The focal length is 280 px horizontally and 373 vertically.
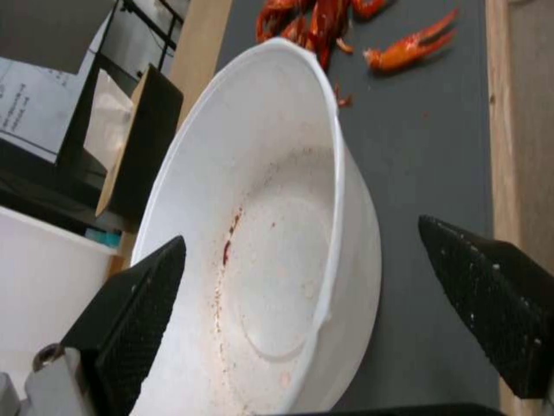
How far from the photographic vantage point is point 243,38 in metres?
0.49

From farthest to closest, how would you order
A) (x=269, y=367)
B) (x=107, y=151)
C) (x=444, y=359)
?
(x=107, y=151), (x=269, y=367), (x=444, y=359)

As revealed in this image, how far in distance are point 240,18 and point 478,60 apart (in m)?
0.43

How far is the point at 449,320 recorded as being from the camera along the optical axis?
18.3cm

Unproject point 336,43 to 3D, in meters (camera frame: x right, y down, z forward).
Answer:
(0.070, -0.145, 0.330)

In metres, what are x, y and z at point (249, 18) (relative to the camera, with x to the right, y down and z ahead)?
(-0.048, -0.258, 0.507)

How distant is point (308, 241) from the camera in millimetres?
267

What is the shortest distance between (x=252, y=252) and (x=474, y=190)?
0.20 metres

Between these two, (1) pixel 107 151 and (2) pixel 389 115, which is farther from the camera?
(1) pixel 107 151

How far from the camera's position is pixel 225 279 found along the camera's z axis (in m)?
0.32

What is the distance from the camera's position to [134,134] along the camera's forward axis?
23.95 inches

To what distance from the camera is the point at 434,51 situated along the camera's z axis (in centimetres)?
24.0

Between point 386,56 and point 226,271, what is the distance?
23.2cm

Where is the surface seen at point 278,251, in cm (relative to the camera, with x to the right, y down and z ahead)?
(0.2, 3.3, 28.8)

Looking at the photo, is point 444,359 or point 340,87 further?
point 340,87

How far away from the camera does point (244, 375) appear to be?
269 mm

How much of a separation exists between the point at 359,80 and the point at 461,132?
0.381 ft

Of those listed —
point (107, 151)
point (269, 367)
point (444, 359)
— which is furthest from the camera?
point (107, 151)

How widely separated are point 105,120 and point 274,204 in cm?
48.1

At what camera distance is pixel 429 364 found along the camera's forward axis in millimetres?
185

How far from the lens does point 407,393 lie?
0.19 meters

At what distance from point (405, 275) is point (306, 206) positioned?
100mm

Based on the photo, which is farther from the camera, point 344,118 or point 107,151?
point 107,151
